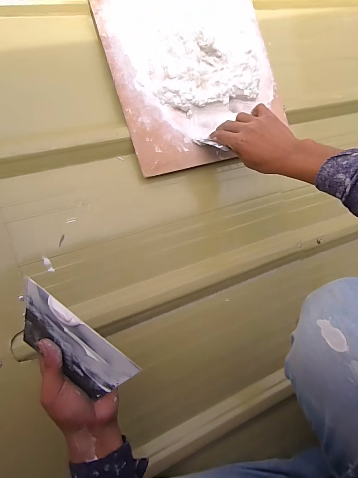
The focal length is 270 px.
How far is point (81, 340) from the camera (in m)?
0.293
